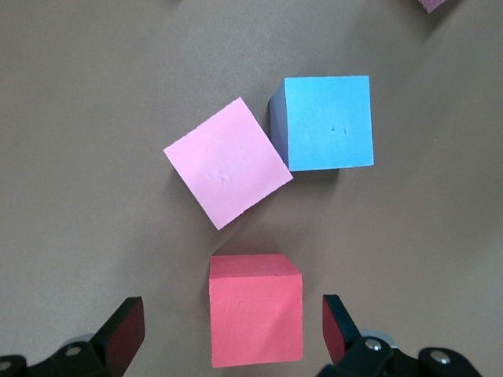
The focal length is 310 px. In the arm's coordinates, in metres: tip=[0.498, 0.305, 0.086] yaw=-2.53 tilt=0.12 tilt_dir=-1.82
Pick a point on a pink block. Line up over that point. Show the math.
Pink block: at (255, 290)
Spot straight below the gripper: (231, 278)
Gap right in the image ≈ 0.016 m
Gap up in the image ≈ -0.009 m
Image right, in the arm's axes = (cos(yaw), sin(yaw)) = (cos(-2.53), sin(-2.53)) = (-0.819, -0.574)
Image up, in the arm's axes = (-sin(yaw), cos(yaw)) = (0.574, -0.819)
Move = gap right × image right + gap up × image up = 0.016 × (-0.819, -0.574) + (-0.009) × (0.574, -0.819) = (-0.018, -0.002) m
Goal = tip + move = (0.498, 0.305) + (-0.018, -0.002) = (0.480, 0.303) m
Distance to move = √((-0.018)² + (-0.002)²) = 0.018 m
Lined up before the move (within 0.02 m)? 0.018 < 0.02, so yes
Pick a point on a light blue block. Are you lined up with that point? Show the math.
Light blue block: at (320, 114)
Spot straight below the gripper: (231, 278)
Gap right in the image ≈ 0.060 m
Gap up in the image ≈ 0.107 m
Image right, in the arm's axes = (cos(yaw), sin(yaw)) = (cos(-2.53), sin(-2.53)) = (-0.819, -0.574)
Image up, in the arm's axes = (-sin(yaw), cos(yaw)) = (0.574, -0.819)
Move = gap right × image right + gap up × image up = 0.060 × (-0.819, -0.574) + 0.107 × (0.574, -0.819) = (0.012, -0.122) m
Goal = tip + move = (0.498, 0.305) + (0.012, -0.122) = (0.510, 0.183) m
Distance to move = √(0.012² + (-0.122)²) = 0.123 m
Lined up (within 0.02 m)? 0.123 ≥ 0.02, so no
